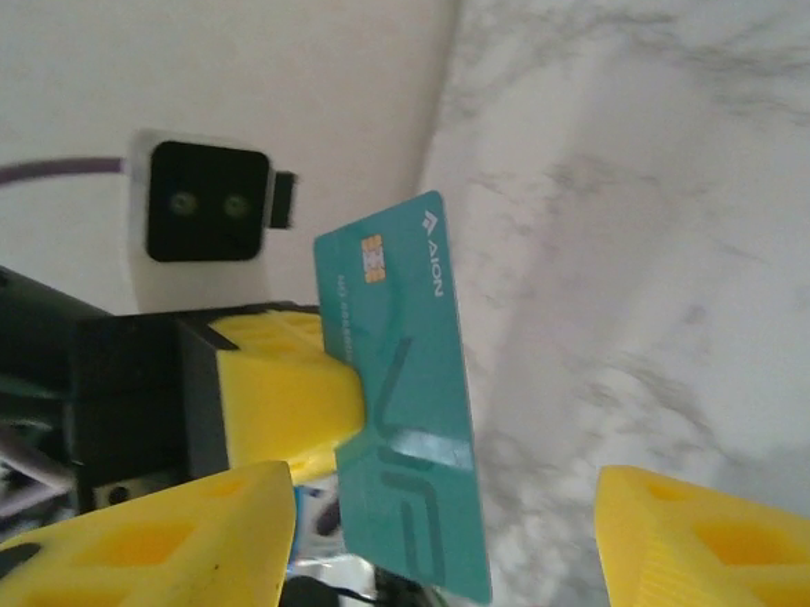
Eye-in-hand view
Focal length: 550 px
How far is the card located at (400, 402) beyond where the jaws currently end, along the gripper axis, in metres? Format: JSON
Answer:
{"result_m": 0.031}
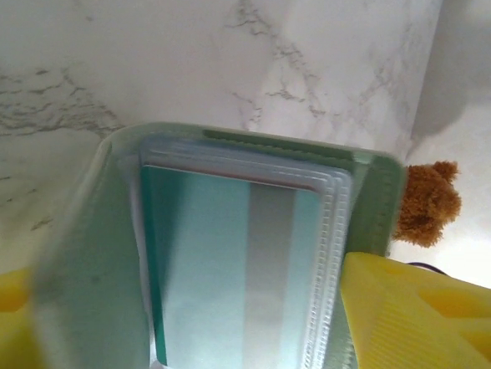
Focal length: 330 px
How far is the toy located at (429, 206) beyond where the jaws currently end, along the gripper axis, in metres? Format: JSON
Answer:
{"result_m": 0.283}
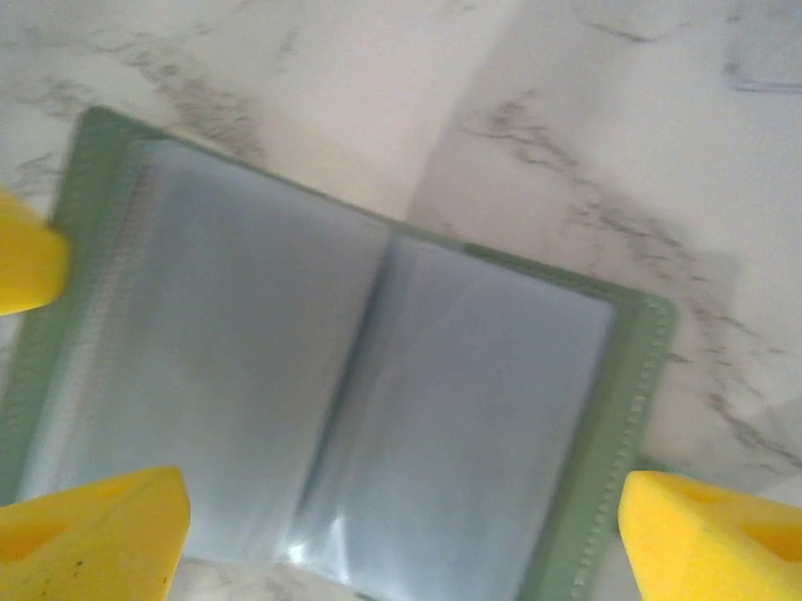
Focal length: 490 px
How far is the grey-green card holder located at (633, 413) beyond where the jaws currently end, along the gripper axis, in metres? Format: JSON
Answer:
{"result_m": 0.038}
